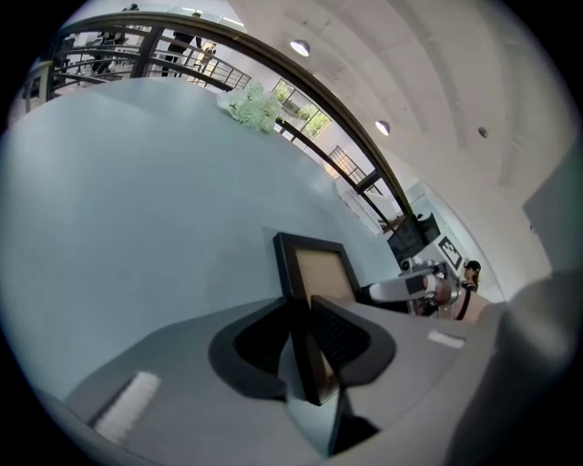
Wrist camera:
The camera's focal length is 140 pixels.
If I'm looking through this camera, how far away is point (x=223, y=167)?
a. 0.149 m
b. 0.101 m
a
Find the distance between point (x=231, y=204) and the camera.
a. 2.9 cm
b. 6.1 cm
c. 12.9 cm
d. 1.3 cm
c
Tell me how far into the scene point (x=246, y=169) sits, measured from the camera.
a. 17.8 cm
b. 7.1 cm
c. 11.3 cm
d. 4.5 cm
a
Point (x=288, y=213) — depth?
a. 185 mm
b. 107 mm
a
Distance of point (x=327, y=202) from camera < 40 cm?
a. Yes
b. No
a
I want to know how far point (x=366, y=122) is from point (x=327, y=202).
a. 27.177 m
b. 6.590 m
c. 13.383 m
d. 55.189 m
b
